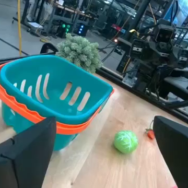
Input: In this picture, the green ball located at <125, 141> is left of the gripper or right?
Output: right
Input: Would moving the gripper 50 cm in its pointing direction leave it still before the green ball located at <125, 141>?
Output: no
